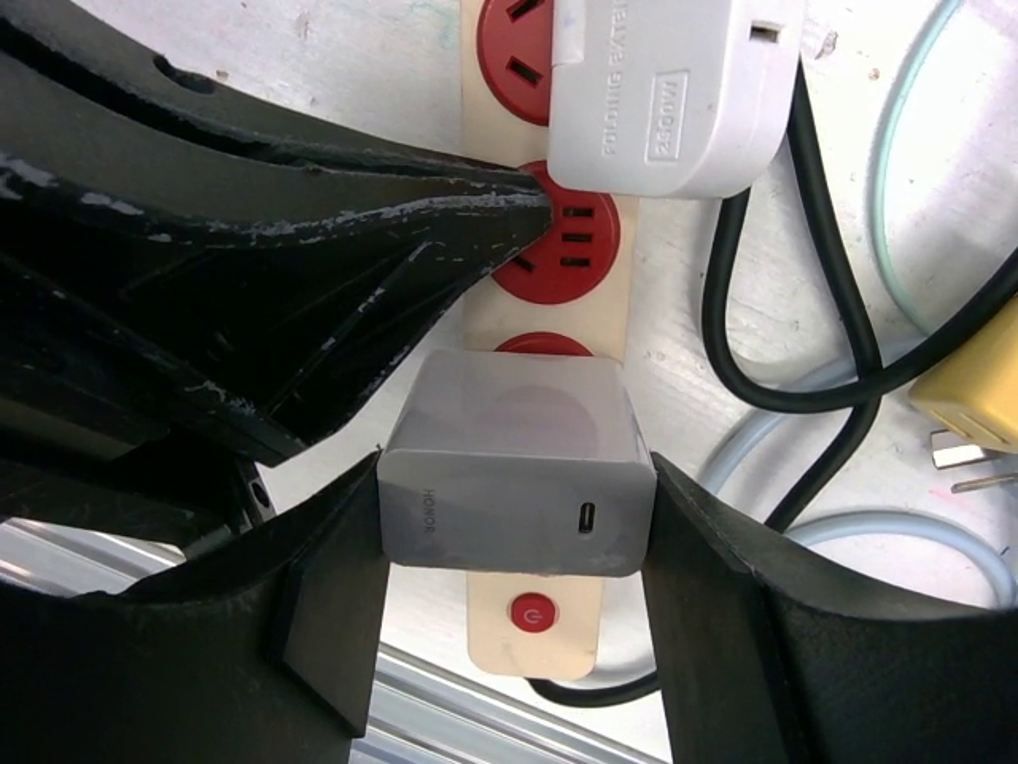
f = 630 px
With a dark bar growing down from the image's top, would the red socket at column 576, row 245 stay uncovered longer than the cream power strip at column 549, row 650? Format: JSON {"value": "no"}
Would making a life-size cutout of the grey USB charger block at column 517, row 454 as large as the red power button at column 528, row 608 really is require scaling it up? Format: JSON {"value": "no"}
